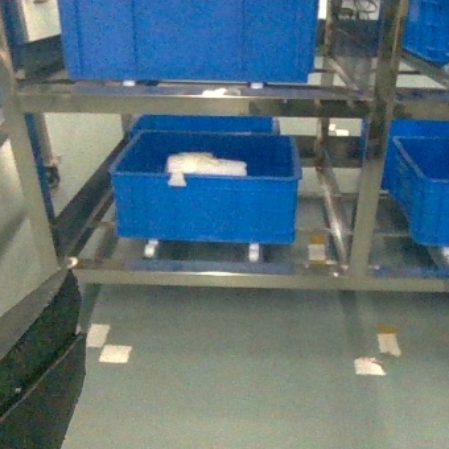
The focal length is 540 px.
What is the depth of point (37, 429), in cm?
8.4
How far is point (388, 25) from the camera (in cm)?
86.1
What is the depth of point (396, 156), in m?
1.396
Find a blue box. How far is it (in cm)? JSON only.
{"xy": [247, 209], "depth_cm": 120.2}
